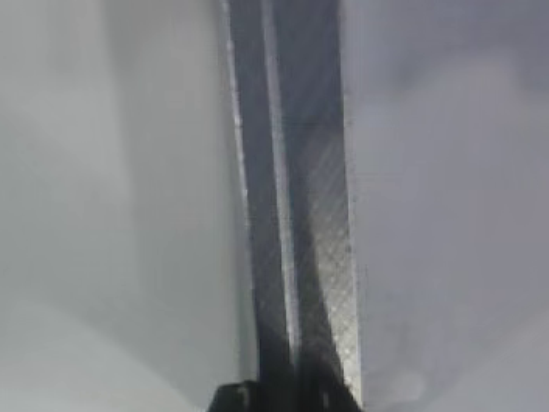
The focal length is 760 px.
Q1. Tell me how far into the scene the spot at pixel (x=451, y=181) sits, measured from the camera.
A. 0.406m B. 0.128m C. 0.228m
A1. B.

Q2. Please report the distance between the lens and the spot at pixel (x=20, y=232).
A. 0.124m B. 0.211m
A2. A.

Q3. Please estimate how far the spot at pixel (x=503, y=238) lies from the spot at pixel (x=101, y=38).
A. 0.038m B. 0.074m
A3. B.

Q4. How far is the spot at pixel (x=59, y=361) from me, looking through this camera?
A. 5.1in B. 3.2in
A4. A.

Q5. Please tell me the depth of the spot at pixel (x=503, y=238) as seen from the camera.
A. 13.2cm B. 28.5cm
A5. A.

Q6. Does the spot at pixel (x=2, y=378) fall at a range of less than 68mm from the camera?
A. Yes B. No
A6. B.

